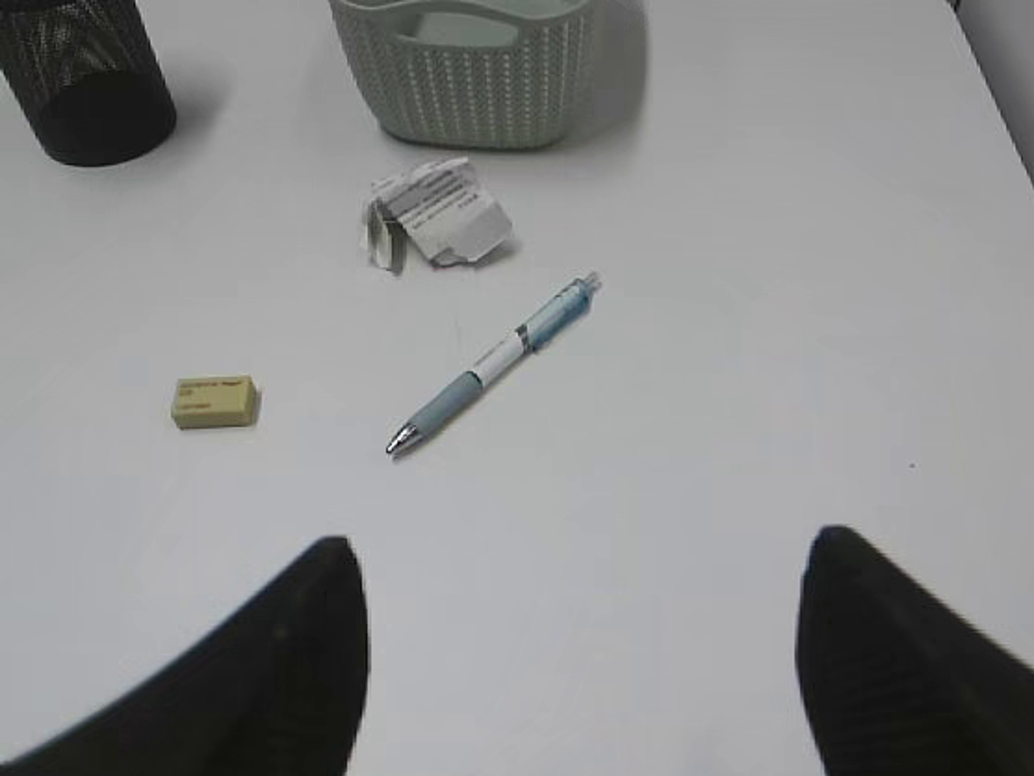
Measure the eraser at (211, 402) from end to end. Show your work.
Physical span ≈ 3.4 cm
Opposite edges: (173, 404), (254, 400)
Span in the image = √((254 - 173)² + (404 - 400)²) = 81 px
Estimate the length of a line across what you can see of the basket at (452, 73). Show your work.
Physical span ≈ 12.8 cm
Opposite edges: (353, 74), (589, 74)
Span in the image = 589 - 353 = 236 px
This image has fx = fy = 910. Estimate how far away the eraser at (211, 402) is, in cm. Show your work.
Depth = focal length · physical span / span in the image = 910 · 3.4 / 81 = 38.2 cm
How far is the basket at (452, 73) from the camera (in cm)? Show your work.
Depth = focal length · physical span / span in the image = 910 · 12.8 / 236 = 49.4 cm
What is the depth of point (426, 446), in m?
0.404
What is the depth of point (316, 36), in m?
0.605
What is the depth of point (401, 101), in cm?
50.3
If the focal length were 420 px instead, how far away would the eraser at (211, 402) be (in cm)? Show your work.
Depth = focal length · physical span / span in the image = 420 · 3.4 / 81 = 17.6 cm
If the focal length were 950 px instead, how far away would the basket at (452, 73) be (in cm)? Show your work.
Depth = focal length · physical span / span in the image = 950 · 12.8 / 236 = 51.5 cm
